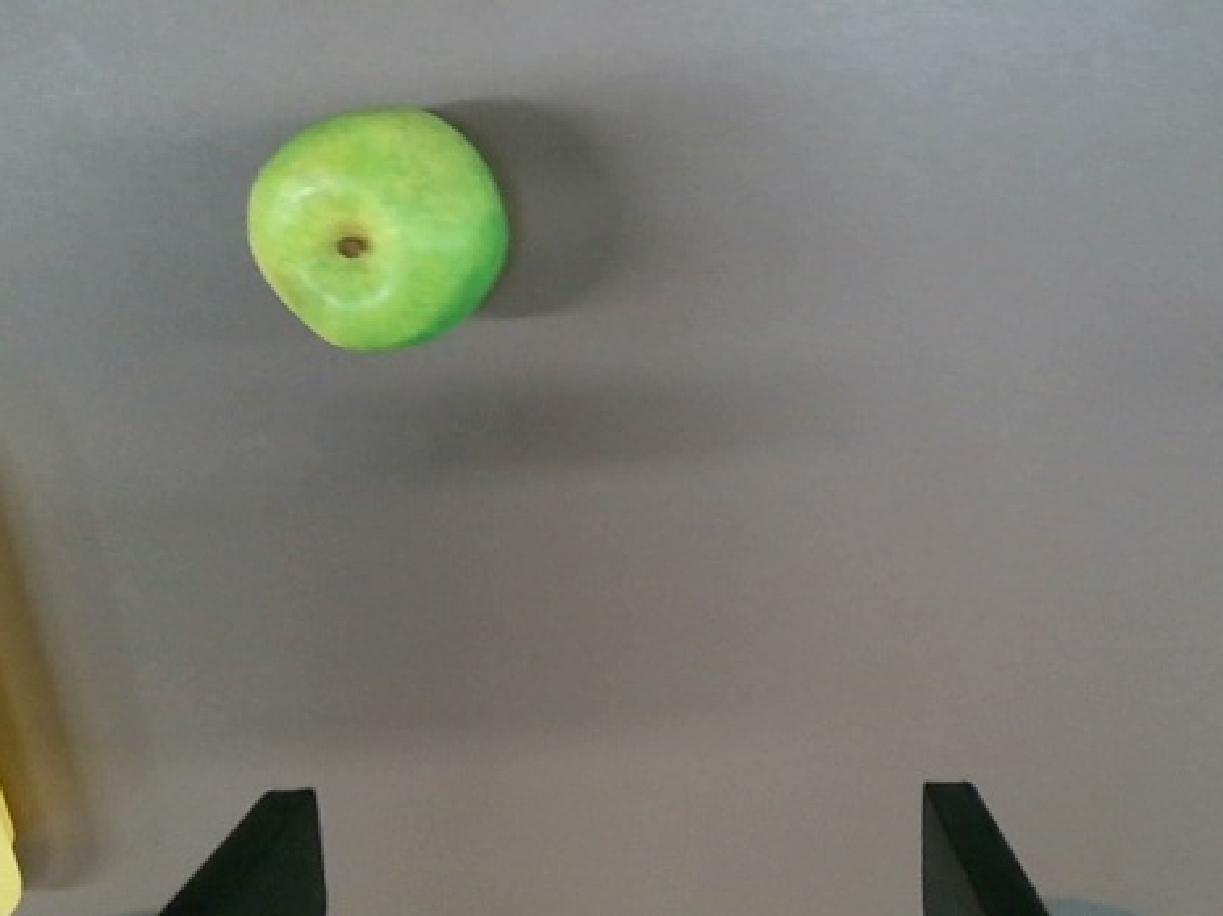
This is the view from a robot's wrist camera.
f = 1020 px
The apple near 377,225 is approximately 8.1 centimetres in width.
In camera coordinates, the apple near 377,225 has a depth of 32.0 centimetres.
